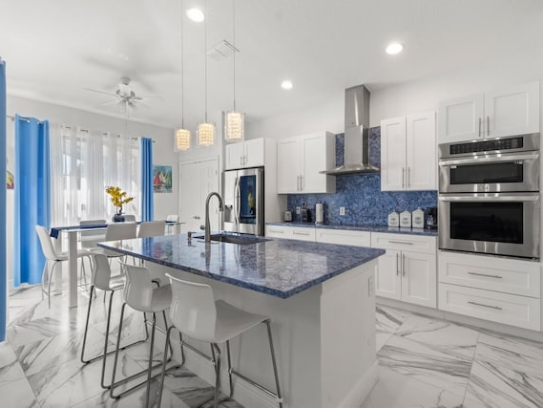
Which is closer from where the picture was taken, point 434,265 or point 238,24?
point 238,24

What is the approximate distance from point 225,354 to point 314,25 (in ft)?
8.66

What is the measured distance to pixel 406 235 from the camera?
319 centimetres

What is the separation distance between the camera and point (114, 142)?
5.03 m

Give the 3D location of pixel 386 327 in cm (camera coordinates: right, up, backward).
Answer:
(112, -120, -286)

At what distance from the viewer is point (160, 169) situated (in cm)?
576

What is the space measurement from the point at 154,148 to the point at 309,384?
5.30m

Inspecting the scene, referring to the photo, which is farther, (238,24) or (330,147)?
(330,147)

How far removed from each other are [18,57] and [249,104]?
2.76 m

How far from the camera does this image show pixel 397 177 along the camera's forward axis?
349cm

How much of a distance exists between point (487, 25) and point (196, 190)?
4.77m

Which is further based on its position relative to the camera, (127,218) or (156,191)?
(156,191)

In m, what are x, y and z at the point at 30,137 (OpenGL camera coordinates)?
(-3.44, 0.95, -4.06)

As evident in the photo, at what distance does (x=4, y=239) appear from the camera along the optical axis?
2.36m

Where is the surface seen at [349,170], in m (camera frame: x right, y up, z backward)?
(1.01, 0.43, -3.77)

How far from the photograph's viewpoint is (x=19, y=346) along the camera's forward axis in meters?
2.41

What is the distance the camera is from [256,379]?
5.56ft

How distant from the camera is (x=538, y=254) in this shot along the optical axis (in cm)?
252

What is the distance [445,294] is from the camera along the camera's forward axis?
9.68 ft

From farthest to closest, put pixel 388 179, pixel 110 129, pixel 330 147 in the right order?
pixel 110 129
pixel 330 147
pixel 388 179

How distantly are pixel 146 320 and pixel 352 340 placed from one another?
1.80 metres

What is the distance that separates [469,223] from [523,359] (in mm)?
1161

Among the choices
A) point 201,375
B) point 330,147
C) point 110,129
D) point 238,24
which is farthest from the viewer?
point 110,129
